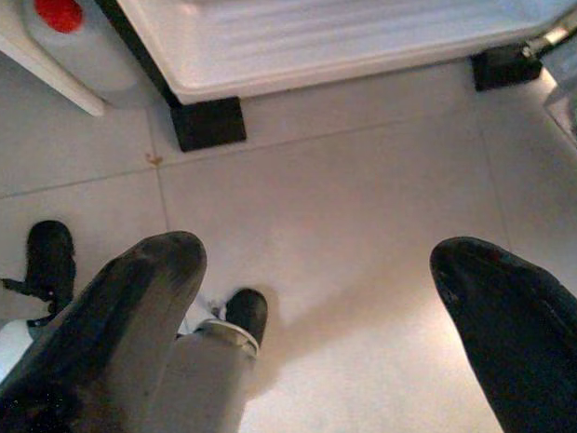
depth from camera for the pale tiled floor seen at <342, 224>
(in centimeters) approximately 64.5 cm
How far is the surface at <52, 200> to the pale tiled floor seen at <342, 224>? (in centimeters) approximately 48.8 cm
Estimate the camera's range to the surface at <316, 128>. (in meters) approximately 0.655 m
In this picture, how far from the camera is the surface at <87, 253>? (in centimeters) approximately 62.2 cm
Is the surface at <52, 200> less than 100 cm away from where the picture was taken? yes
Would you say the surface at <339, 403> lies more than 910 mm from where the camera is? no
